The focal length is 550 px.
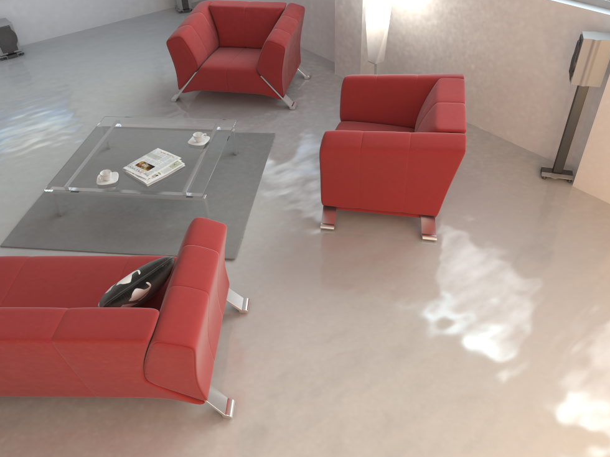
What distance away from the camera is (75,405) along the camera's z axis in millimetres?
2884

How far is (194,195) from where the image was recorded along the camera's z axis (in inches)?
150

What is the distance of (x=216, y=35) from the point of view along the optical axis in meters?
5.69

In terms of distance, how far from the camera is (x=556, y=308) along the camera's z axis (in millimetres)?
3296

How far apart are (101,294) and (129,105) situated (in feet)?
10.2

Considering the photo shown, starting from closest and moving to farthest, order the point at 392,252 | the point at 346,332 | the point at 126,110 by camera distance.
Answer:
the point at 346,332 → the point at 392,252 → the point at 126,110

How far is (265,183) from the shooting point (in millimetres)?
4412

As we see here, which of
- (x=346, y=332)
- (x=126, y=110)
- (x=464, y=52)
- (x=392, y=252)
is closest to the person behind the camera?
(x=346, y=332)

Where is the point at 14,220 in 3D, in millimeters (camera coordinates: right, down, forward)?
(-2179, -61, 4137)

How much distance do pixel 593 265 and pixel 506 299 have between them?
2.27 feet

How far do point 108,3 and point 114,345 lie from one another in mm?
6403

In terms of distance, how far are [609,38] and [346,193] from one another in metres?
1.99

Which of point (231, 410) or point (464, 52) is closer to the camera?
point (231, 410)

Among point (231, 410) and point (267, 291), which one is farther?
point (267, 291)

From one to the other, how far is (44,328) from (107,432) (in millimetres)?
743

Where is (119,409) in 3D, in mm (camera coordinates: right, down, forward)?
(-962, 938, 2858)

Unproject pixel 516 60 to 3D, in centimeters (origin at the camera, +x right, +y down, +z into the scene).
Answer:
(168, -135, 440)

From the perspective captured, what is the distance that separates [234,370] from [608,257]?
2519 mm

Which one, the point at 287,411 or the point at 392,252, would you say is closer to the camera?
the point at 287,411

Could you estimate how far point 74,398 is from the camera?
9.58ft

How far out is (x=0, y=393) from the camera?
8.89 feet

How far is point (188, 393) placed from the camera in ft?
8.69

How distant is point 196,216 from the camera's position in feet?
13.4
